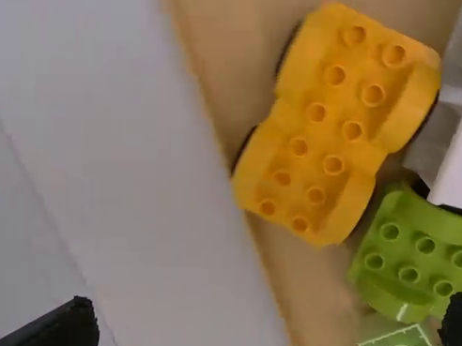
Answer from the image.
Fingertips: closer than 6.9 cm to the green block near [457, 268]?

No.

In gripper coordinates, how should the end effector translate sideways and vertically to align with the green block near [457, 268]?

Right: 7.9 cm and down: 2.8 cm.

